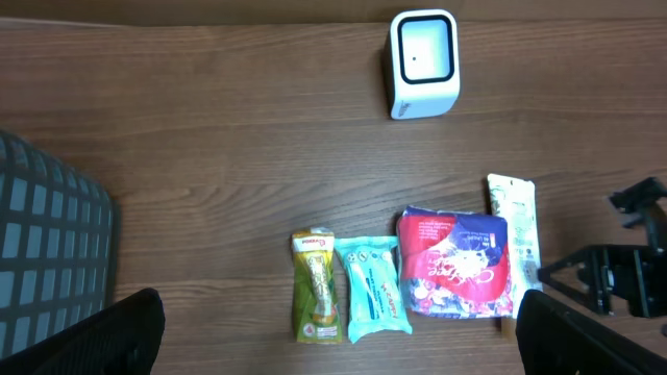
The Euclidean distance from the gripper fingertips to the yellow Pokka pouch at (x=316, y=317) is 32.2 centimeters.
From the hand's current position, the pale-green wipes pack at (x=365, y=251) is to the right.
The forward distance from the fingertips along the tool axis to the pale-green wipes pack at (x=365, y=251) is 28.2 centimeters.
